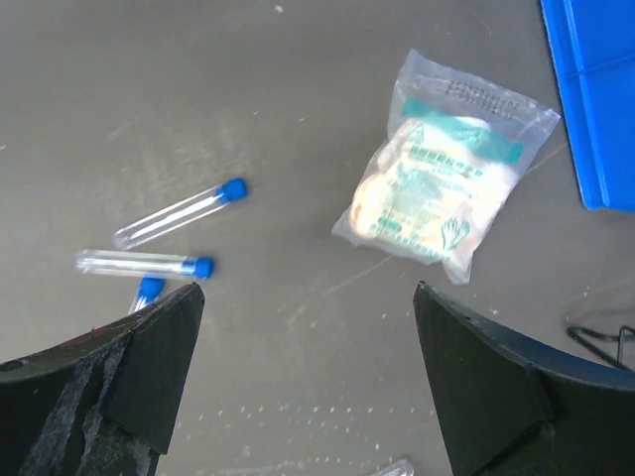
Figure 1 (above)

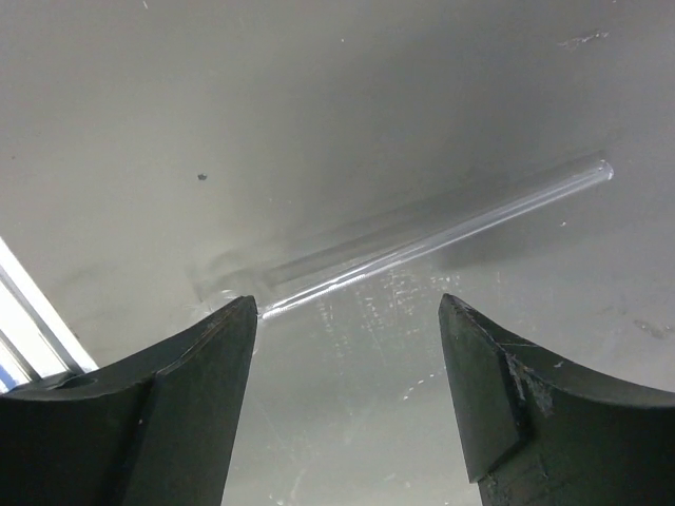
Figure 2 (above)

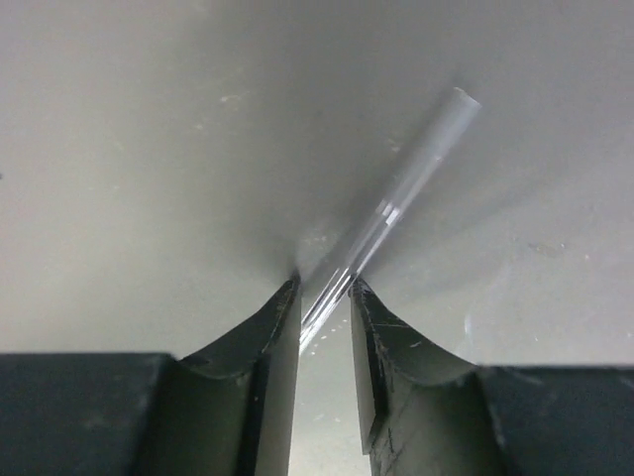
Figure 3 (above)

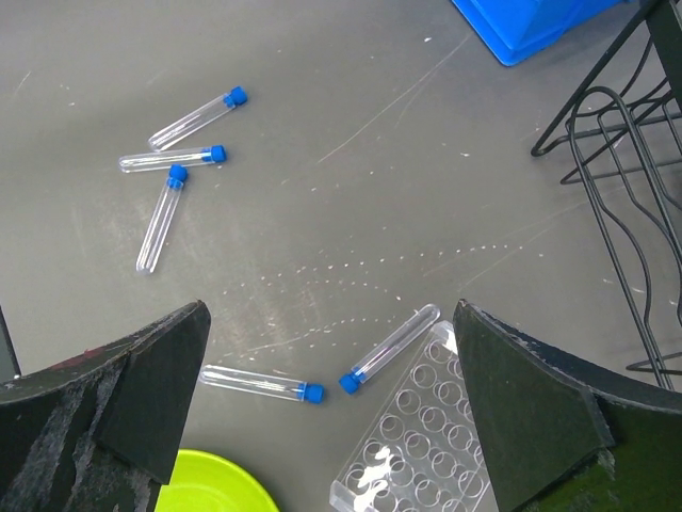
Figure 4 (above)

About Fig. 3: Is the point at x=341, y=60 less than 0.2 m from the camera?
yes
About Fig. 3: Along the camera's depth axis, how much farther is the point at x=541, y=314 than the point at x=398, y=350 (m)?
0.081
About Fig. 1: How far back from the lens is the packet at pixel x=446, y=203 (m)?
0.232
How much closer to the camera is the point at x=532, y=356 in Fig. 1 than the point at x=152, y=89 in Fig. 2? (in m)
0.073
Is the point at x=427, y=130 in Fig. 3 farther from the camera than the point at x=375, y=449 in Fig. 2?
no
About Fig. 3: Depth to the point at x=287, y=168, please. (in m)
0.119
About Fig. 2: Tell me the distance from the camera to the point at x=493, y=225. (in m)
0.153
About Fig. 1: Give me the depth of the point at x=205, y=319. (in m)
0.258
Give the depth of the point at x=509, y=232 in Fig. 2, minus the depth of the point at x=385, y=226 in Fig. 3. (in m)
0.021
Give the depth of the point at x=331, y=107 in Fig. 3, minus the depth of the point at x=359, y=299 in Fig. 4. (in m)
-0.202
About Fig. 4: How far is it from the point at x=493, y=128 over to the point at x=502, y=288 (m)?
0.133
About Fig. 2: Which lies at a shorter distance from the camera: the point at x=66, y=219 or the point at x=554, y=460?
point at x=554, y=460
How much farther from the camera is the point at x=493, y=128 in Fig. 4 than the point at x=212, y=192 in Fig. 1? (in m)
0.102
